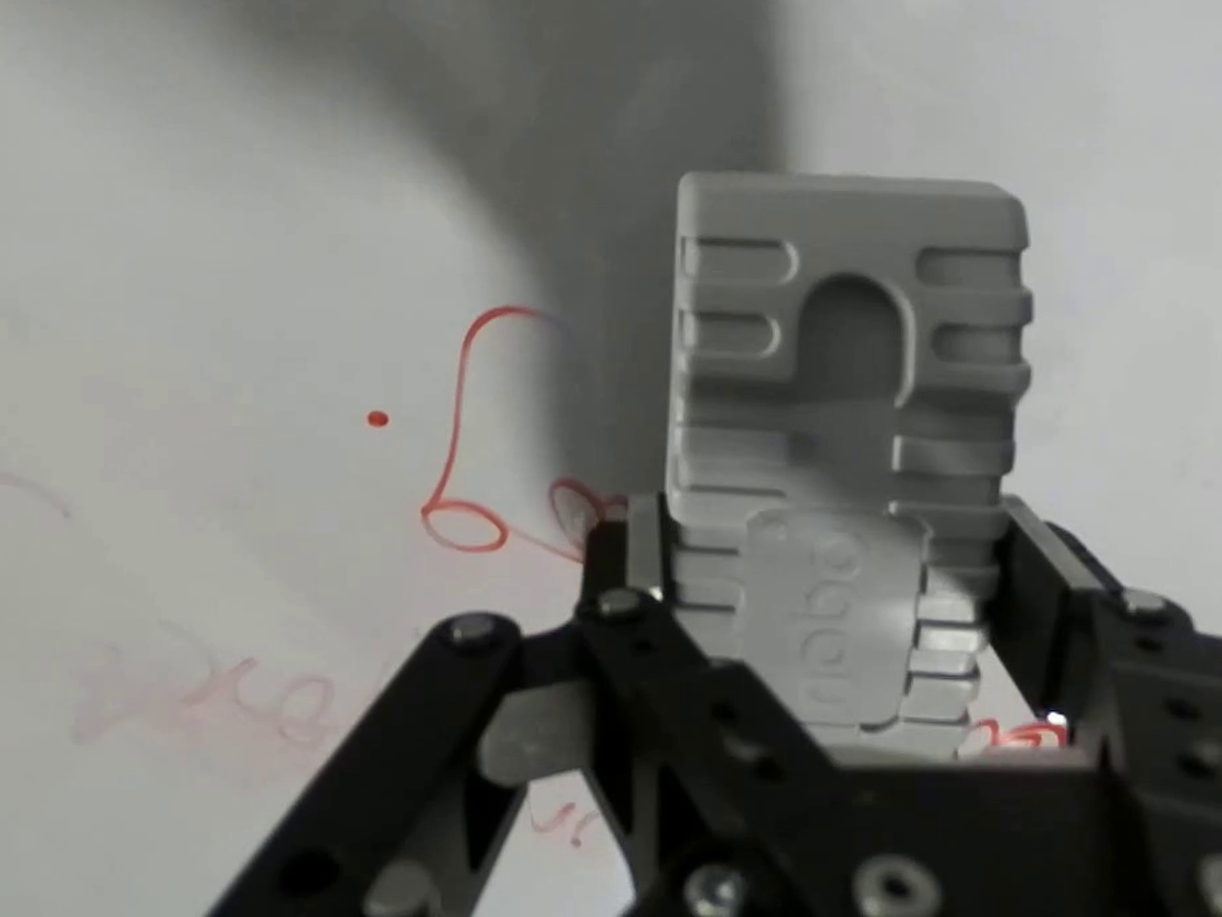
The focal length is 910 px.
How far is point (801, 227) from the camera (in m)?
0.141
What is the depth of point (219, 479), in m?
0.244
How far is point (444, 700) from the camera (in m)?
0.105
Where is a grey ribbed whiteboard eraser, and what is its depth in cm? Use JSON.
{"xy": [851, 374], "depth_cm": 14.5}
